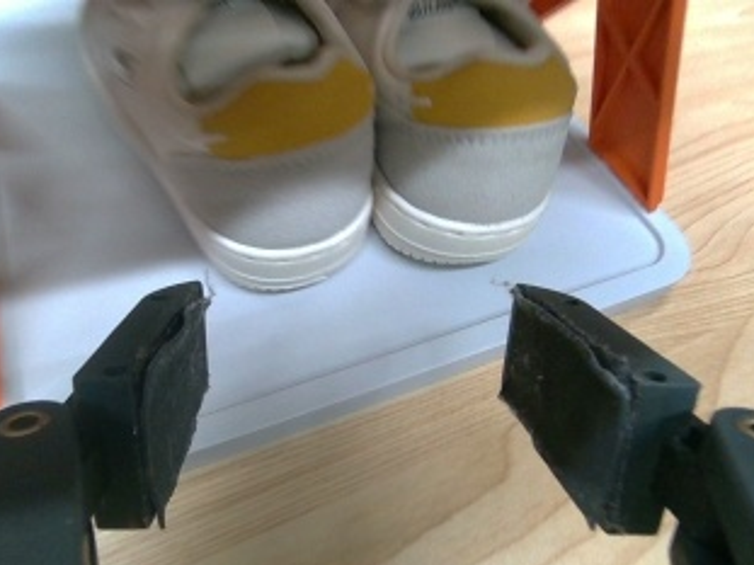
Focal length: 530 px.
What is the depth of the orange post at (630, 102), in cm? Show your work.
Real size ≈ 3.1 cm
Edges: (591, 100), (673, 105)
Size in pixels = sqrt((673 - 591)^2 + (105 - 100)^2) = 82 px
Distance from the camera = focal length * real size / size in pixels = 530 * 3.1 / 82 = 20.0 cm
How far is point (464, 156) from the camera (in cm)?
14.3
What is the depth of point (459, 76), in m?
0.135
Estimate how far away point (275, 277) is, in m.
0.162
